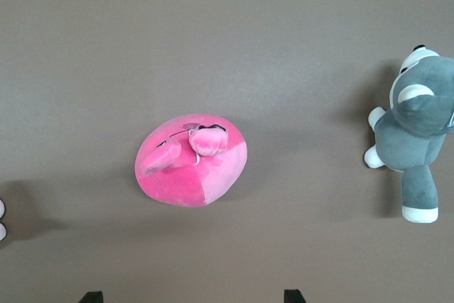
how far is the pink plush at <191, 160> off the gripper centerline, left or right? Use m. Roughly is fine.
left: 0.02 meters

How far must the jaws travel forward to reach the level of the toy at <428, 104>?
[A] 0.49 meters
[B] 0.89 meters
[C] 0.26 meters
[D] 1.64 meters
[C] 0.26 meters

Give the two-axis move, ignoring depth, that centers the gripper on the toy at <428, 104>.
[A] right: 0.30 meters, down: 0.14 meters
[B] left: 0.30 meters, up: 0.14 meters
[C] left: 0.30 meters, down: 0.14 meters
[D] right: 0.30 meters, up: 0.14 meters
[D] right: 0.30 meters, up: 0.14 meters

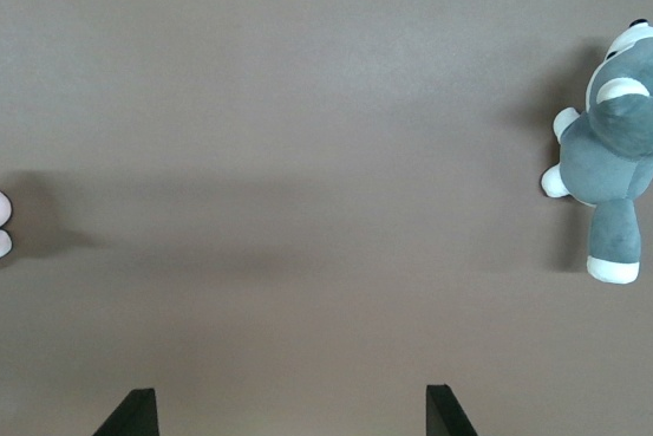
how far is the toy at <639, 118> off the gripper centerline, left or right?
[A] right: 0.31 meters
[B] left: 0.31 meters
[A] right: 0.31 meters

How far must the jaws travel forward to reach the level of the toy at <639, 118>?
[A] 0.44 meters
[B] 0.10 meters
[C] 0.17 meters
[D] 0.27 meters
[D] 0.27 meters

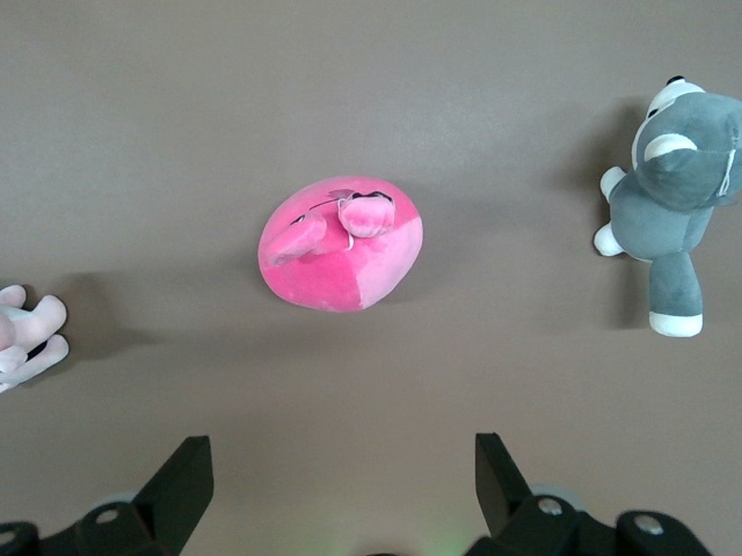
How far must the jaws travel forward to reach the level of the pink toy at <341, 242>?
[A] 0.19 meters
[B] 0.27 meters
[B] 0.27 meters

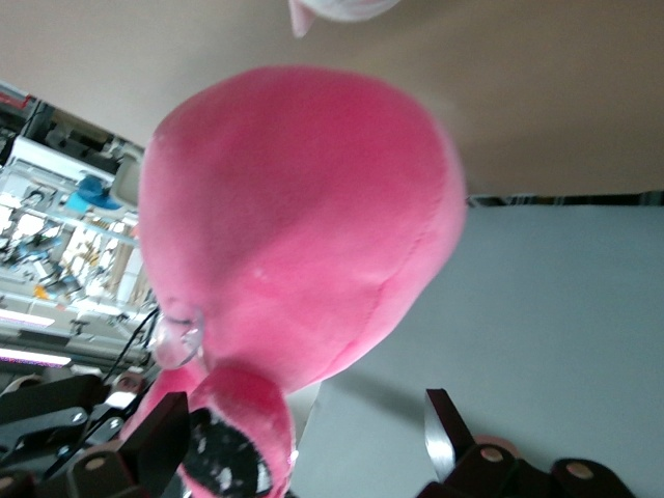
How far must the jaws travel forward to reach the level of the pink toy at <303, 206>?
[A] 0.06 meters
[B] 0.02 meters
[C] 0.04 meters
[A] 0.06 meters

